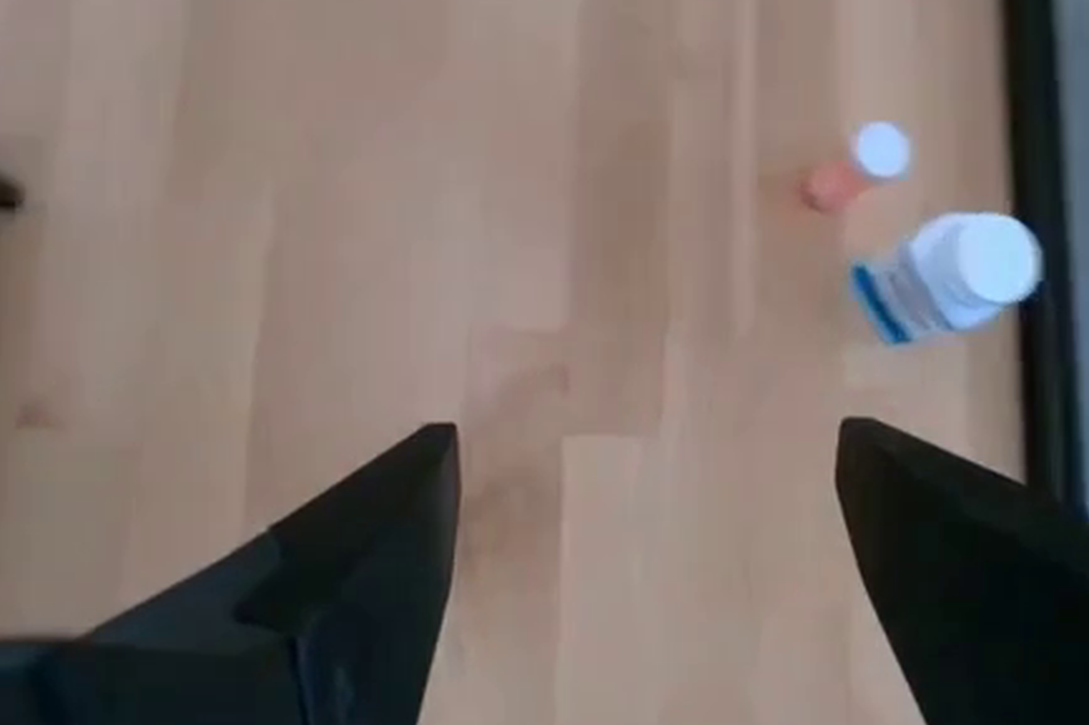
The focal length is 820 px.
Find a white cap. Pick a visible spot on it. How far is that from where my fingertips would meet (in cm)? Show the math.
Where the fingertips would meet: pixel (651, 465), depth ≈ 10.9 cm
White cap: pixel (992, 252), depth ≈ 33.9 cm
Ahead = object depth − fingertip depth = 33.9 − 10.9 = 23.0 cm
Right of the fingertips ≈ 16.6 cm
Down from the fingertips ≈ -5.0 cm
Distance = √(ahead² + right² + down²) = √(23.0² + 16.6² + (-5.0)²) = 28.8 cm
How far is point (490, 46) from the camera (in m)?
0.406
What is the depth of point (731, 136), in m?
0.421
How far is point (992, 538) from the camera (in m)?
0.073
